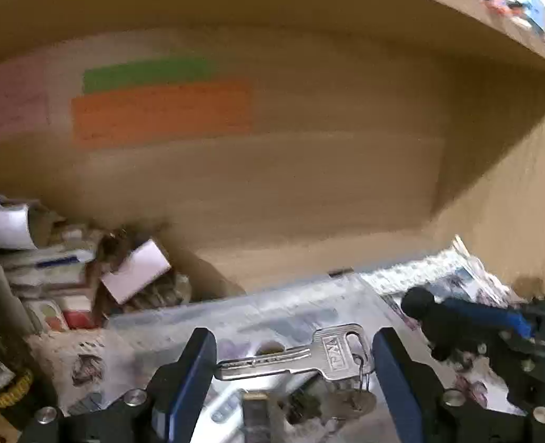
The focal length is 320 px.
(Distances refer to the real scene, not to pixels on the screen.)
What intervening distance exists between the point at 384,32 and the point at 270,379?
14.52 inches

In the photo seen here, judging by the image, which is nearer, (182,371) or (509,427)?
(509,427)

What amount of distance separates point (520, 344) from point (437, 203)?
0.429 m

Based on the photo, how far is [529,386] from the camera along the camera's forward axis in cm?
8.2

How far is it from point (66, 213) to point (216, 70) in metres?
0.235

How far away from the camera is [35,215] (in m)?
0.289

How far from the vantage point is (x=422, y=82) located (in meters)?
0.404

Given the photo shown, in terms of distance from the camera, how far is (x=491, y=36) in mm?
184

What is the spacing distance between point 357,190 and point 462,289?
217 mm

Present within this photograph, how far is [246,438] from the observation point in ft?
0.708

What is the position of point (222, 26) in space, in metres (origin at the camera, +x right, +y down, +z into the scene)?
(-0.057, -0.212, 0.302)

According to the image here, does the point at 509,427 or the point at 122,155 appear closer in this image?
the point at 509,427

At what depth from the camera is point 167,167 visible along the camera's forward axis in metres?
0.351

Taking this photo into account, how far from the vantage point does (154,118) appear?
0.324 metres

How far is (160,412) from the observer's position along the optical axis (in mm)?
68

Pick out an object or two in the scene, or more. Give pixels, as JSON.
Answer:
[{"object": "clear plastic box", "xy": [243, 313]}, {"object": "silver key", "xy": [295, 361]}]

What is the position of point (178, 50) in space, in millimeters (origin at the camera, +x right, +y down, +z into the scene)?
(-102, -183, 299)

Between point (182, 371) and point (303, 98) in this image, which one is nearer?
point (182, 371)
